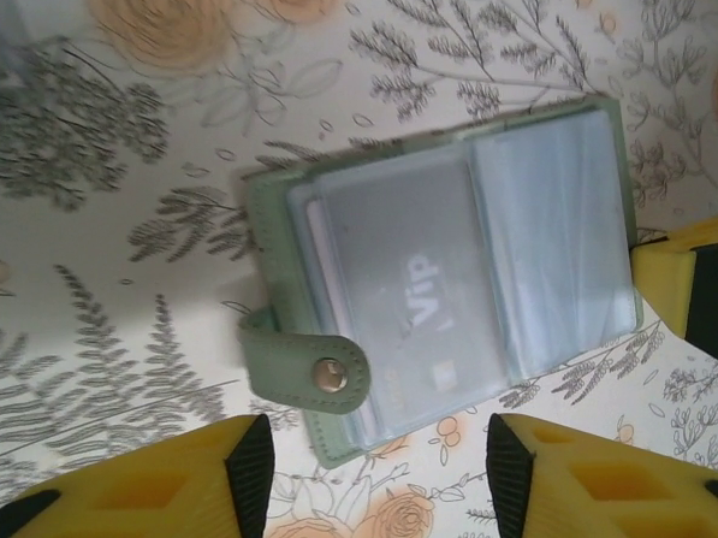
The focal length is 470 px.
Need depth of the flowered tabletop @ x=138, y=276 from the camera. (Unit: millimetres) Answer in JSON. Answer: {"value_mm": 144}
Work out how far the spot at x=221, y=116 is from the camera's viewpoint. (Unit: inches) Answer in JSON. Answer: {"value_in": 5.8}
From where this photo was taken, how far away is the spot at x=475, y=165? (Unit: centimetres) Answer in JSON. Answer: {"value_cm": 17.1}
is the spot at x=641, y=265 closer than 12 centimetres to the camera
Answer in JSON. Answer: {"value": false}
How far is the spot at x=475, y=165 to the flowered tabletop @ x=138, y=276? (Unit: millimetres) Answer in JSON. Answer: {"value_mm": 120}
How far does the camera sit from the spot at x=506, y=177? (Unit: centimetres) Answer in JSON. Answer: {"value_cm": 17.5}
